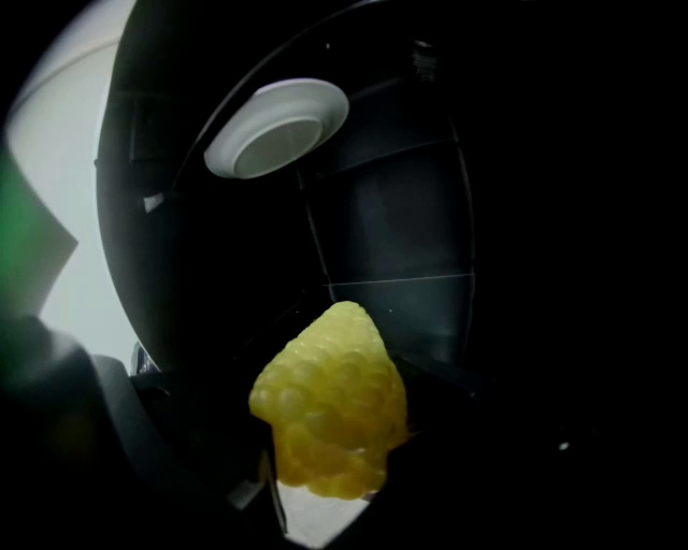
**Can you tell how far the dark fridge seen at (386, 236) is from the camera? A rough figure will do.**
0.26 m.

**what depth is pixel (374, 170) at
A rough figure will do.**
0.23 m.

**camera distance: pixel (391, 275) less than pixel (415, 185)? Yes or no?**
No.

**Ranking pixel (405, 256) and pixel (411, 190) by distance from the camera, which comes out farther?**
Pixel (405, 256).

**How far do you reckon pixel (405, 256) is from the dark fridge seen at (386, 236)? A rough figure will do.**
0.05 m.

